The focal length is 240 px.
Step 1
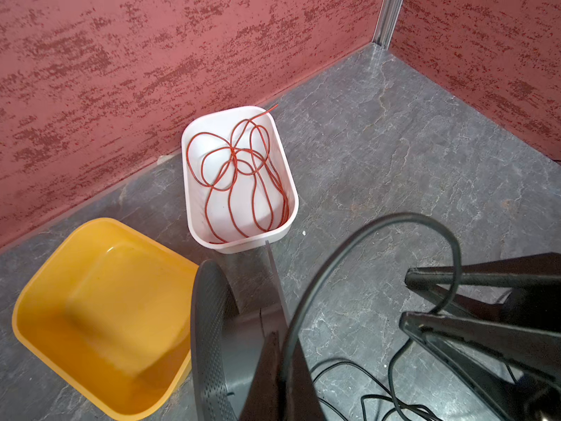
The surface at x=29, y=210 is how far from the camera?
about 16.4 in

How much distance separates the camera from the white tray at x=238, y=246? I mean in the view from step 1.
about 13.3 in

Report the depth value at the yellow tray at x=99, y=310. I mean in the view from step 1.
about 14.0 in

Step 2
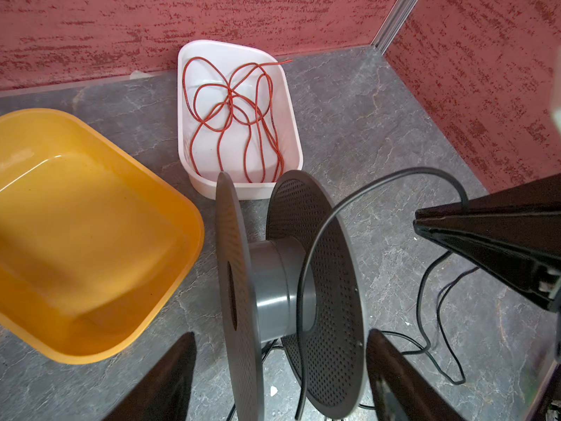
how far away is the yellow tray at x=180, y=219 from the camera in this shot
about 11.6 in

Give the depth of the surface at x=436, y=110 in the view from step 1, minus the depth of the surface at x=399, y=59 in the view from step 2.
-6.5 in

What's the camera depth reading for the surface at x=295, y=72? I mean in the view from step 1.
about 21.9 in

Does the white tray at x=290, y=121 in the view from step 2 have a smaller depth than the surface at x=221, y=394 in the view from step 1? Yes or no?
no

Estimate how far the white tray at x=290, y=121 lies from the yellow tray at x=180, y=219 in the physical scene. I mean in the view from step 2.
about 8.1 in

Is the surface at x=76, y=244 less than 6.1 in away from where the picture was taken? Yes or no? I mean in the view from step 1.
no

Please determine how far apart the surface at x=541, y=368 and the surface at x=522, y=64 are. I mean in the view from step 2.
about 20.9 in

